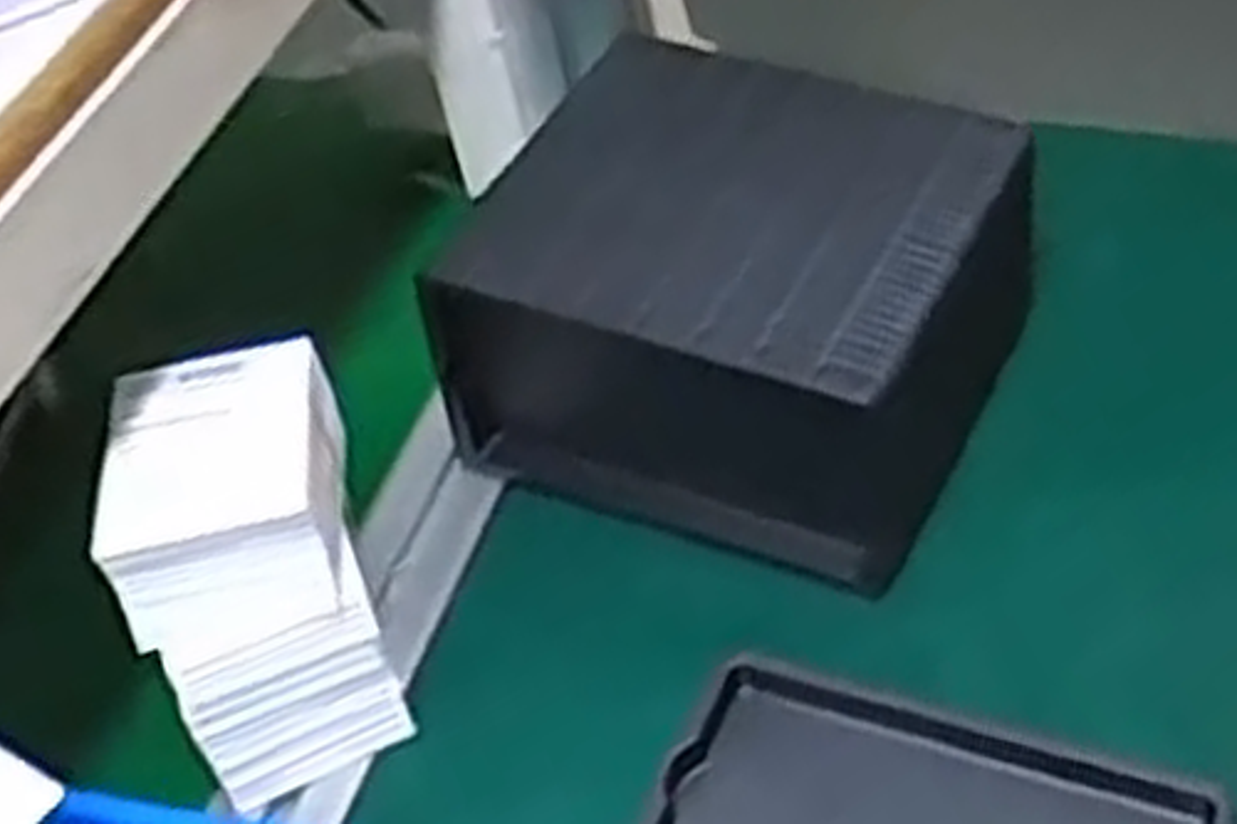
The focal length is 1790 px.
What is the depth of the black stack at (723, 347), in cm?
61.5
